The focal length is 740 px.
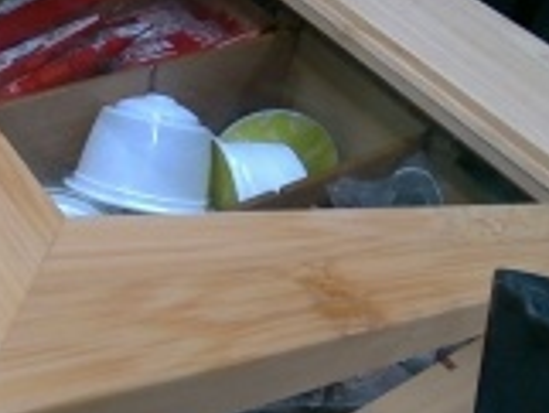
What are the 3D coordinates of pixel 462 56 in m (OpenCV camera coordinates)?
(0.108, -0.088, 0.470)

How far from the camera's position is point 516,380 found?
0.09m

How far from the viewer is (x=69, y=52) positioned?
0.26 metres

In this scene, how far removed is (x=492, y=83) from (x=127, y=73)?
26.9 centimetres

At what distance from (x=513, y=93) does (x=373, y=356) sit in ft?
1.20

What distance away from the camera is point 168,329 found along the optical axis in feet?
0.27

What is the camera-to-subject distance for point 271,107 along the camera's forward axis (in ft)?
1.01

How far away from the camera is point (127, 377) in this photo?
7.4 cm

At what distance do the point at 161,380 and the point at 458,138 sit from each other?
203 mm

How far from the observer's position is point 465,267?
157mm

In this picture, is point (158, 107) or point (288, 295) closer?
point (288, 295)

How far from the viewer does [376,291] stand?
12.0cm

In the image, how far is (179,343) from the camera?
82 mm

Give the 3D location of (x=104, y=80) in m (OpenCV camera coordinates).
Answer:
(-0.057, -0.042, 0.245)

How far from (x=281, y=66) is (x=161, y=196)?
3.68 inches

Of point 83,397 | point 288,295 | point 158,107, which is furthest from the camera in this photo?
point 158,107

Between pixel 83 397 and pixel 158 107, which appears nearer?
pixel 83 397

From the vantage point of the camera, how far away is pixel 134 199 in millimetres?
228

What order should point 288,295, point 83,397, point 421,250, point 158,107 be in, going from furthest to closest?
point 158,107, point 421,250, point 288,295, point 83,397

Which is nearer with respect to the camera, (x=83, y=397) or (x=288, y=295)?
(x=83, y=397)

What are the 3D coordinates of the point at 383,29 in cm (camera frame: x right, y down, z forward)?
(6.3, -10.6, 47.4)

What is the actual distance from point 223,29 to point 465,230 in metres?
0.17

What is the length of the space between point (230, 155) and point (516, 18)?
1611 millimetres
